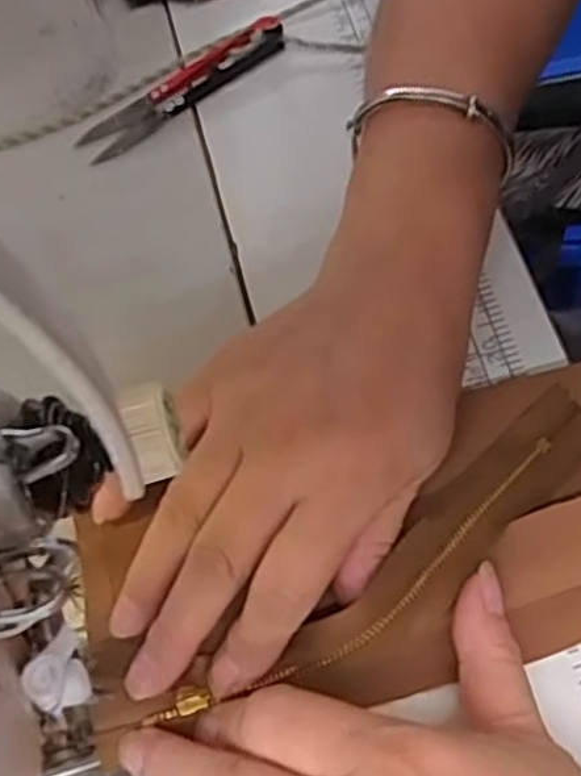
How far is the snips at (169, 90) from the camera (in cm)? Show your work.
Edges: (79, 148), (279, 17)
Physical span ≈ 11.0 cm
Span in pixels = √((279 − 79)² + (148 − 17)²) = 239 px
Focal length ≈ 800 px
Distance from the camera = focal length × physical span / span in pixels = 800 × 11.0 / 239 = 36.8 cm
